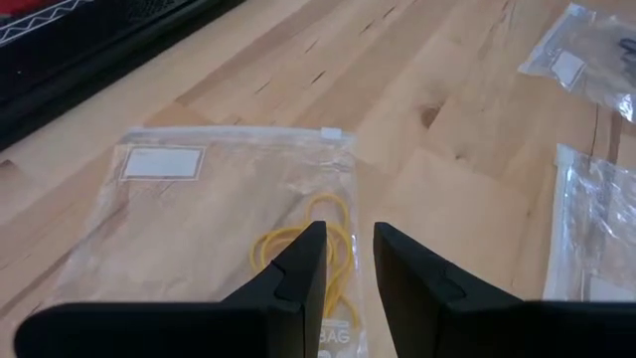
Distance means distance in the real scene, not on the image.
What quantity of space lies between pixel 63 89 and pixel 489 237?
31.0 cm

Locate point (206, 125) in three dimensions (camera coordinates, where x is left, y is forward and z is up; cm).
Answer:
(8.3, 23.3, 4.1)

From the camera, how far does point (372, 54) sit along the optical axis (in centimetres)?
29.4

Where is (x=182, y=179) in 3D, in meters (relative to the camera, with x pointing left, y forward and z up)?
(0.089, 0.207, 0.002)

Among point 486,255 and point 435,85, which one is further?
point 435,85

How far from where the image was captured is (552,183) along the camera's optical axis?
0.740 ft

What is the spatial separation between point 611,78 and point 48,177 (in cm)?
46.7

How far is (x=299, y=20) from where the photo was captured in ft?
1.05

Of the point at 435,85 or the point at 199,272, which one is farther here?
the point at 435,85

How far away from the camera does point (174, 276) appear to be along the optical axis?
0.17 metres

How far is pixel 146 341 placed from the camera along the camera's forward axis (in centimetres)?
3.6

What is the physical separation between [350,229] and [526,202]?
12.3 centimetres

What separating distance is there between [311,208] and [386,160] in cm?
6.5

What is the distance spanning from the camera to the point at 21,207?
0.19 metres

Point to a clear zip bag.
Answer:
[199, 215]

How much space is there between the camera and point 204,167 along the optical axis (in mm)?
213

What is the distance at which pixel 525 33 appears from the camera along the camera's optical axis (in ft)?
1.10

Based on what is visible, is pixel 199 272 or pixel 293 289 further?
pixel 199 272
